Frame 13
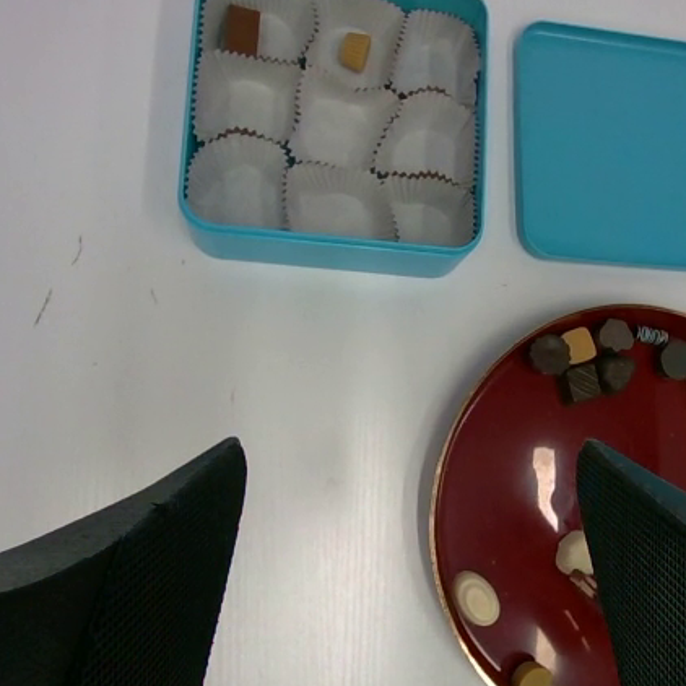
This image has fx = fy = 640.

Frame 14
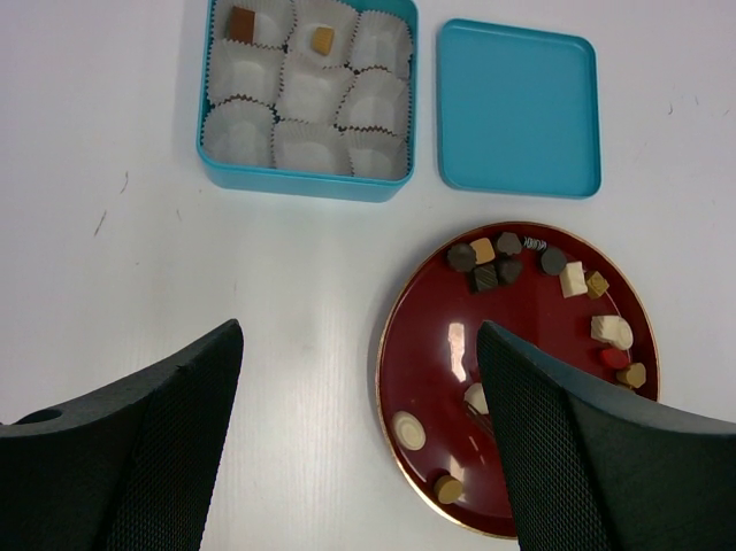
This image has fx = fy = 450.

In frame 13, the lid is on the right.
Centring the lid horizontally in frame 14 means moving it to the left.
